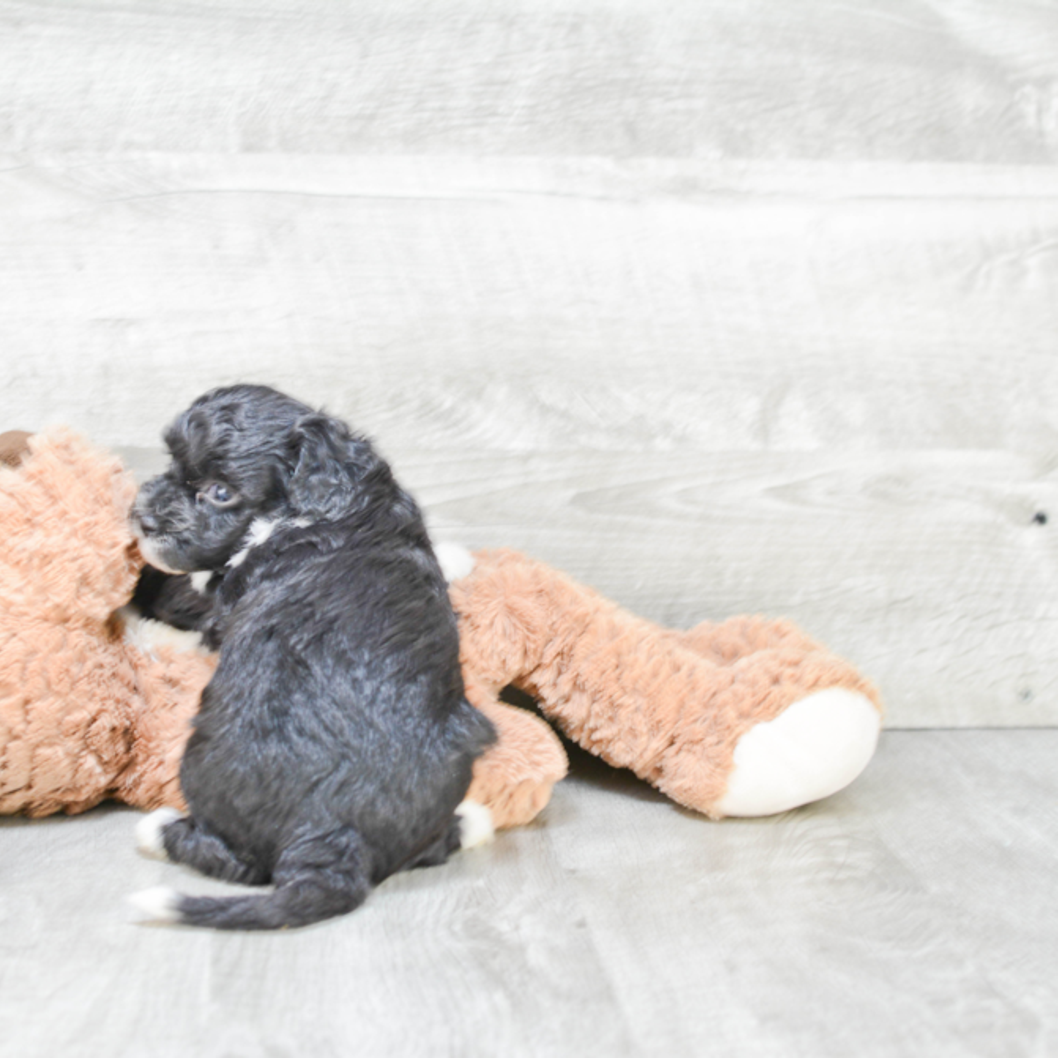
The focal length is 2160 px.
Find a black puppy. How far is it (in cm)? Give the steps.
Pixel: (306, 666)
Opposite edges: (273, 391), (335, 912)
Size in pixels = √((335 − 273)² + (912 − 391)²) = 525 px
Physical size ≈ 21.6 cm
Distance from the camera = focal length × physical size / size in pixels = 2160 × 21.6 / 525 = 88.9 cm
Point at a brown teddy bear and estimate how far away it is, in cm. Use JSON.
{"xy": [119, 694], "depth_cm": 96.8}
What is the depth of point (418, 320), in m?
1.062
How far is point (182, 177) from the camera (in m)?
1.048
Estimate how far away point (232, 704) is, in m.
0.893
